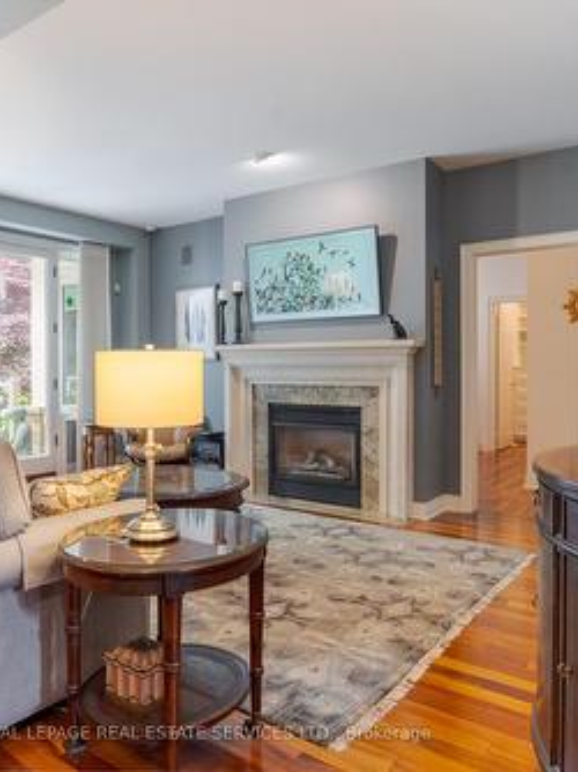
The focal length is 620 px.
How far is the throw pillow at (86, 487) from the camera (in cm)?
209.6
